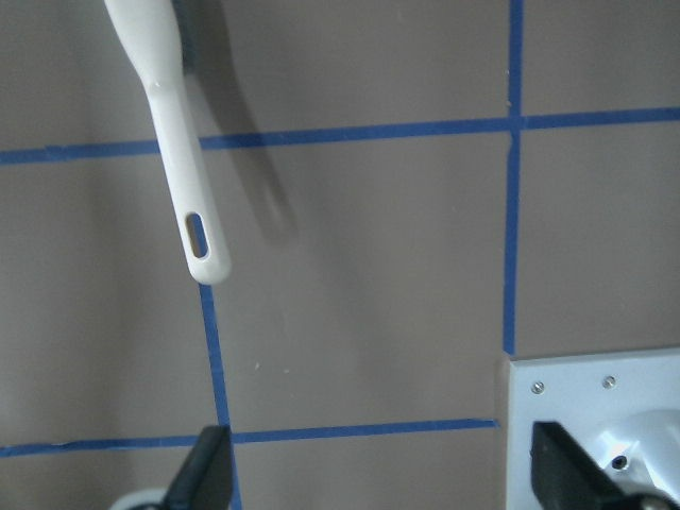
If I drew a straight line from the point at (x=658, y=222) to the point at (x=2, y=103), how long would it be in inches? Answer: 19.7 inches.
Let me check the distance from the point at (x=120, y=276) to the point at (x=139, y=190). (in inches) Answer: 2.8 inches.
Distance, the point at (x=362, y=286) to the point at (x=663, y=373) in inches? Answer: 10.6 inches.
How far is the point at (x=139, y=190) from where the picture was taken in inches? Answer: 14.6 inches.
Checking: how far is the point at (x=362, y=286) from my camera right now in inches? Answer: 15.5 inches.
